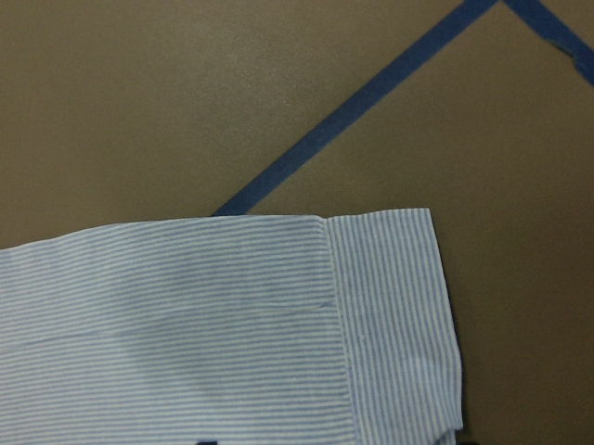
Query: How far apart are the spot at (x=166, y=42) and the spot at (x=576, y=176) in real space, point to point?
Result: 196 millimetres
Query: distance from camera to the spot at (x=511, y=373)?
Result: 162 millimetres
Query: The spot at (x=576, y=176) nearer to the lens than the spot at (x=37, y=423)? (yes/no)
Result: yes
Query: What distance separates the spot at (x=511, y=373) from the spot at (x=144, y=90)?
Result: 209 millimetres
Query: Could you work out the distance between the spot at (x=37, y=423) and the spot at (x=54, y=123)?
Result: 154 millimetres
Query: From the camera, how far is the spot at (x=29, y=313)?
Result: 221 millimetres
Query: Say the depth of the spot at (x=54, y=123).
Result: 230 millimetres
